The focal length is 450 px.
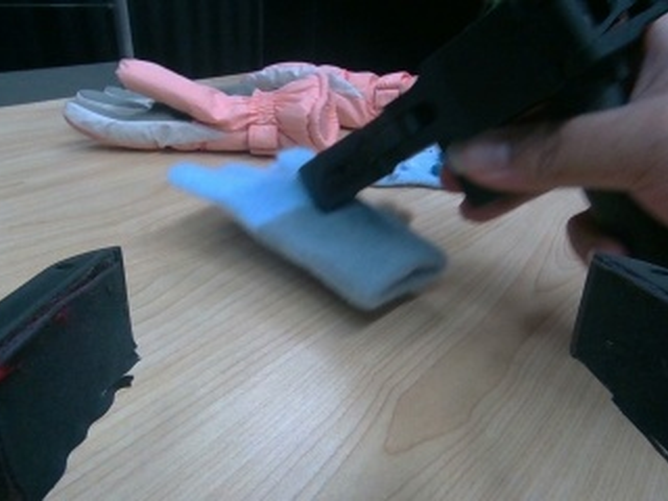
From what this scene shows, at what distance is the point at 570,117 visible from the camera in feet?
0.47

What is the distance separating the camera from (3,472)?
0.186ft

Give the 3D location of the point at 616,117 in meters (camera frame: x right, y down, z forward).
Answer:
(0.081, -0.038, 0.135)

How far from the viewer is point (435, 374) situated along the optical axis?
0.18 metres

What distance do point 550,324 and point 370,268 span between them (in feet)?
0.29

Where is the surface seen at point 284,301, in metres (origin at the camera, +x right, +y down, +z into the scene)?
(-0.023, 0.023, 0.208)

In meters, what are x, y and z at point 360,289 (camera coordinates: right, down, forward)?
(0.011, 0.016, 0.189)

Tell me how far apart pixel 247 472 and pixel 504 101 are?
0.449 ft

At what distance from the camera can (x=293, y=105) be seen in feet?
1.07

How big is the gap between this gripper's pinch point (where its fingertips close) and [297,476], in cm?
6.7

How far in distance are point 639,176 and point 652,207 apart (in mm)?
12

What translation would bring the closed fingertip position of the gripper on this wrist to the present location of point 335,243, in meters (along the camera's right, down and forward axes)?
(-0.003, -0.011, 0.084)

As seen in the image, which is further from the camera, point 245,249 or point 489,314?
point 245,249

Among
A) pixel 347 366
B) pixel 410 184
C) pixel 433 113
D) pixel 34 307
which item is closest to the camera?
pixel 34 307

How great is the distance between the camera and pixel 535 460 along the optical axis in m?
0.15

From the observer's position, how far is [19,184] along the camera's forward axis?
0.929 feet

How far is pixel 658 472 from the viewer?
152 mm

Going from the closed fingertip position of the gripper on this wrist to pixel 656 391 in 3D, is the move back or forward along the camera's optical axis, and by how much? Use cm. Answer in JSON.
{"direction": "back", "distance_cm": 4.3}

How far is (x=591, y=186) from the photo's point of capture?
5.69 inches

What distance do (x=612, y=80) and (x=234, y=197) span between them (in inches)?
5.88

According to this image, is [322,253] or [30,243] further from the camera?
[30,243]

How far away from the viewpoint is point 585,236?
0.17m

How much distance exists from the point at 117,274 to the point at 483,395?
0.14m

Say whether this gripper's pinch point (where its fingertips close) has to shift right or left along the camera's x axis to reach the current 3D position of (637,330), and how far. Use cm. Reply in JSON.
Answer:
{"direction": "right", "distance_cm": 4.5}

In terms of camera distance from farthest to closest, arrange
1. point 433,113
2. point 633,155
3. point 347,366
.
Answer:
point 347,366, point 433,113, point 633,155

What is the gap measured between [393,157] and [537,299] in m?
0.11

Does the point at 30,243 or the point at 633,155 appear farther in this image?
the point at 30,243
